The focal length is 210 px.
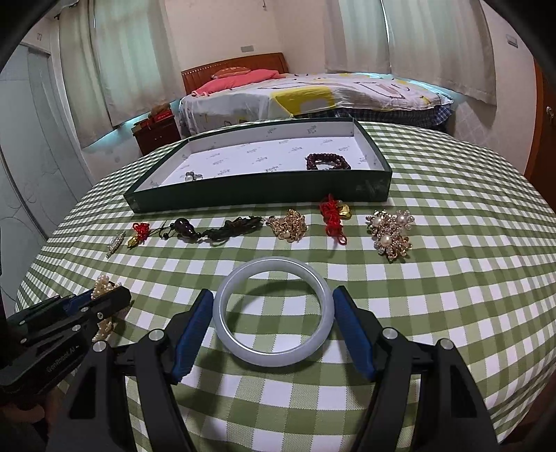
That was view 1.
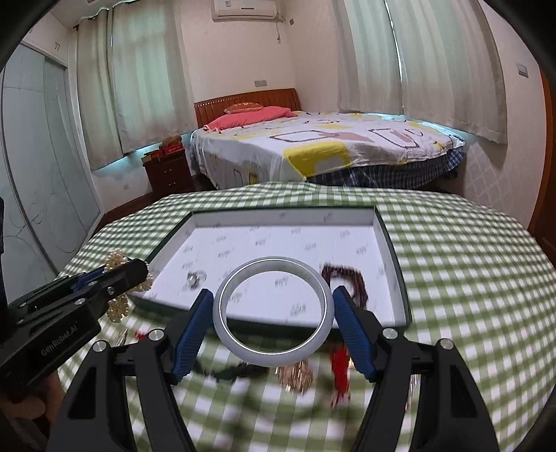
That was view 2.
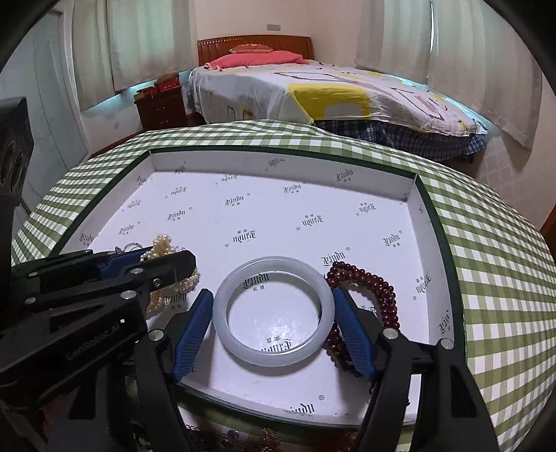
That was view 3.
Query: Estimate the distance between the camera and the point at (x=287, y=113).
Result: Relative to the camera, the point at (x=287, y=113) sits at a depth of 37.9 centimeters.
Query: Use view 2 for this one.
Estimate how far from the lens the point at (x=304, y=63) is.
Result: The camera sees the point at (x=304, y=63) at a depth of 198.9 centimeters.
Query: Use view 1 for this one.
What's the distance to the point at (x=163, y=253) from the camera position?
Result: The distance from the camera to the point at (x=163, y=253) is 19.3 centimeters.
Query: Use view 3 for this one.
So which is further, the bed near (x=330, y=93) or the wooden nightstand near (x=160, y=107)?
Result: Of the bed near (x=330, y=93) and the wooden nightstand near (x=160, y=107), the one farther from the camera is the wooden nightstand.
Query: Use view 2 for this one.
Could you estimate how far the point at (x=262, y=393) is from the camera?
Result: The camera is separated from the point at (x=262, y=393) by 14.7 centimeters.
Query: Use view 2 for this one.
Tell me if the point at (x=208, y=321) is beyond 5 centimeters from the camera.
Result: Yes.
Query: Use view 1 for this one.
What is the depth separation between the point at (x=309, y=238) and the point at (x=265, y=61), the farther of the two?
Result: The point at (x=265, y=61) sits deeper in the scene than the point at (x=309, y=238), by 187.1 centimeters.
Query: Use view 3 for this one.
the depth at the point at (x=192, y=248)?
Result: The point at (x=192, y=248) is at a depth of 16.5 centimeters.
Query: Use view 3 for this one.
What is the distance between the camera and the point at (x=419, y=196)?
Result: The camera is separated from the point at (x=419, y=196) by 16.6 centimeters.
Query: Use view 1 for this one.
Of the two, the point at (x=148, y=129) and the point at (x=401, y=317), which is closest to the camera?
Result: Between the point at (x=148, y=129) and the point at (x=401, y=317), the one closer to the camera is the point at (x=401, y=317).
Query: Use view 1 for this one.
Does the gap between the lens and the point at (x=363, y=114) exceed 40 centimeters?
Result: Yes.
